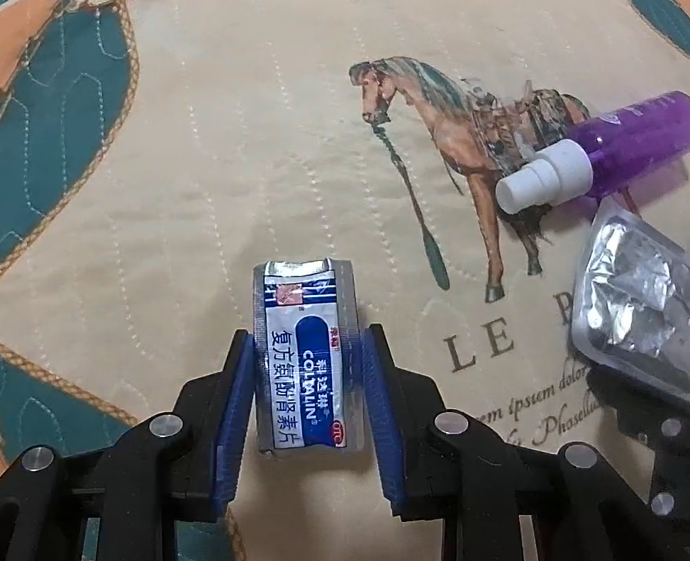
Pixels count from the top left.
Question: Of the surface at column 254, row 125 and the blue-white pill packet at column 306, row 359, which is a longer way from the camera?
Answer: The surface at column 254, row 125 is more distant.

Question: Depth of the surface at column 299, row 174 from the viewer?
Answer: About 15.4 centimetres from the camera.

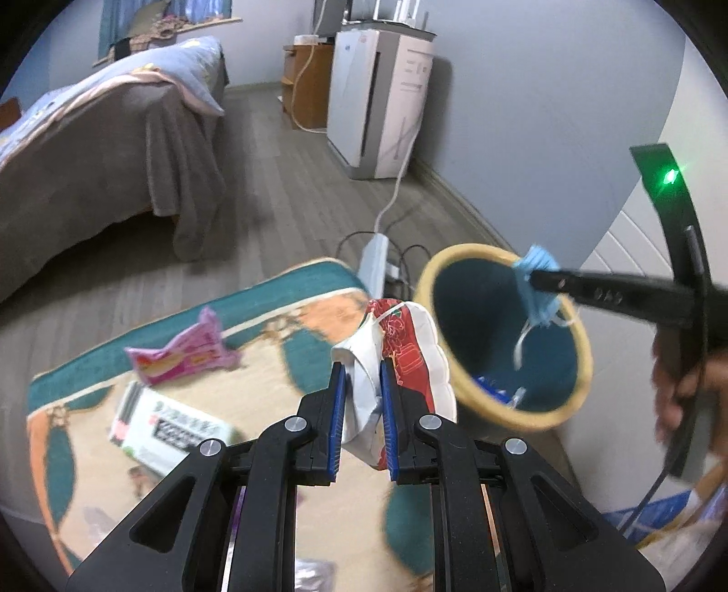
Question: Of the pink wrapper at column 181, row 352 and the patterned rug at column 291, row 318, which is a longer way from the camera?
Answer: The patterned rug is more distant.

Question: Depth of the crumpled red-and-white wrapper at column 405, row 345 from the viewer?
Answer: About 15.0 centimetres from the camera.

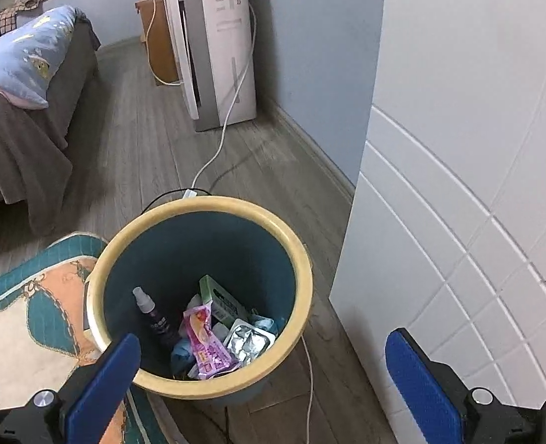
Question: Of the ribbed white panel at column 490, row 248 and the round tapered bin at column 298, row 267, which is a longer way from the camera?
Answer: The round tapered bin is more distant.

Question: Depth of the surface at column 336, row 138 from the viewer?
Answer: About 71.8 centimetres from the camera.

